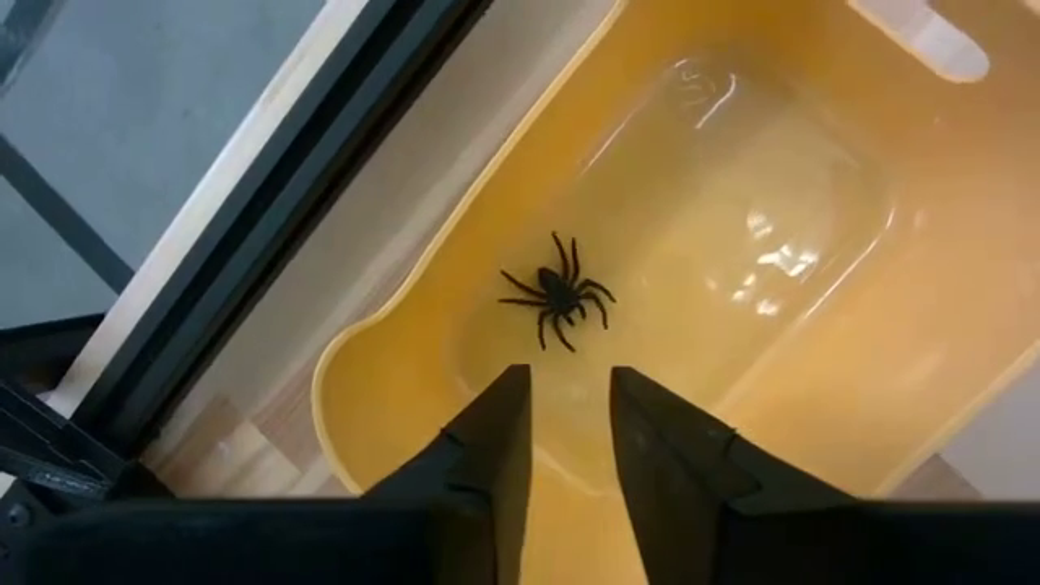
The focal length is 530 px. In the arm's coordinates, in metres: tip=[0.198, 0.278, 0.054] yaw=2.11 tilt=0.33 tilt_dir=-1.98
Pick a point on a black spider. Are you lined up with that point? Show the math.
Black spider: pixel (561, 294)
Spot straight below the gripper: (592, 345)
Offset right in the picture ≈ -0.010 m
Offset up in the picture ≈ 0.015 m
Picture right, in the arm's axes = (cos(yaw), sin(yaw)) = (cos(2.11), sin(2.11)) = (-0.513, 0.858)
Picture up, in the arm's axes = (-sin(yaw), cos(yaw)) = (-0.858, -0.513)
Move = offset right * picture right + offset up * picture up = -0.010 * (-0.513, 0.858) + 0.015 * (-0.858, -0.513) = (-0.008, -0.016) m
Target = tip + move = (0.198, 0.278) + (-0.008, -0.016) = (0.190, 0.262) m
Length of the move = sqrt((-0.008)^2 + (-0.016)^2) = 0.018 m
Lined up (within 0.02 m)? 0.018 < 0.02, so yes
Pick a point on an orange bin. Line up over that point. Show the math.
Orange bin: pixel (782, 177)
Spot straight below the gripper: (592, 345)
Offset right in the picture ≈ 0.053 m
Offset up in the picture ≈ 0.049 m
Picture right, in the arm's axes = (cos(yaw), sin(yaw)) = (cos(2.11), sin(2.11)) = (-0.513, 0.858)
Picture up, in the arm's axes = (-sin(yaw), cos(yaw)) = (-0.858, -0.513)
Move = offset right * picture right + offset up * picture up = 0.053 * (-0.513, 0.858) + 0.049 * (-0.858, -0.513) = (-0.069, 0.020) m
Target = tip + move = (0.198, 0.278) + (-0.069, 0.020) = (0.129, 0.298) m
Length of the move = sqrt((-0.069)^2 + 0.020^2) = 0.072 m
Lined up before the move (within 0.02 m)? 0.072 >= 0.02, so no
